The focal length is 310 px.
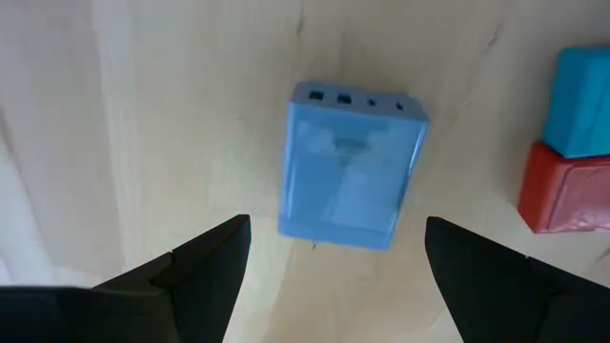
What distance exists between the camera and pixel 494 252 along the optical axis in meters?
0.07

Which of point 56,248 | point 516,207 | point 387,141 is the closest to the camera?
point 387,141

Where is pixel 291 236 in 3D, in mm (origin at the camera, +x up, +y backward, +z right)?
(-24, -119, -6)

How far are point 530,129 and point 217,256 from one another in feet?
0.40

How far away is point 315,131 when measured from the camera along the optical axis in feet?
0.32

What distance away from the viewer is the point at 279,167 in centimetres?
13.7

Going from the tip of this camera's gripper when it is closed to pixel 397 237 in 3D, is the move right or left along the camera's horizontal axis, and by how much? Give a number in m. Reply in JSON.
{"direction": "right", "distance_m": 0.034}

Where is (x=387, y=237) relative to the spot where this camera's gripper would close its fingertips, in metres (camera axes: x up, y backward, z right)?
(-0.005, -0.006, 0.020)

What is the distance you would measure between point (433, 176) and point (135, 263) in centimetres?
17.0

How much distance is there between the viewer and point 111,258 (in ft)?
0.59

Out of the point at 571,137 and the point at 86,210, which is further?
the point at 86,210

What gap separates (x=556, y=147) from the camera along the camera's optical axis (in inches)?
4.34

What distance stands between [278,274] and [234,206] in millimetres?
50

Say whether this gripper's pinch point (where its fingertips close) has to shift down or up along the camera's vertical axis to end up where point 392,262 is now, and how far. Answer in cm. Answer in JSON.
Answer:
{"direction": "down", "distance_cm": 2.6}

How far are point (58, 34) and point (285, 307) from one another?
172 mm

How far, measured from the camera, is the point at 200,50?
0.11 meters

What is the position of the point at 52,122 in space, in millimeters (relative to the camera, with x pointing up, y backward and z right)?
(23, -136, -114)

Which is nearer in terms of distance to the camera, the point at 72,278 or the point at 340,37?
the point at 340,37

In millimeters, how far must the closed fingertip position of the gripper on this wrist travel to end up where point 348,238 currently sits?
11

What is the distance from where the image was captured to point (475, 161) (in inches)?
4.96

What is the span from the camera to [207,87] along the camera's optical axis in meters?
0.12

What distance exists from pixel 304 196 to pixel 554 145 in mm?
92

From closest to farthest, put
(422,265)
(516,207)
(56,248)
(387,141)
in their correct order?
(387,141) < (516,207) < (422,265) < (56,248)

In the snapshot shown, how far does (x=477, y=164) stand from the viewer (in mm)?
127

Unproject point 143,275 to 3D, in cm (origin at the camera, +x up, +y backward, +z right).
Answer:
(-2.1, -6.3, -3.4)

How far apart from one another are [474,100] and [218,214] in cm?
12.3

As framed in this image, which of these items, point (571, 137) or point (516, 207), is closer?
point (571, 137)
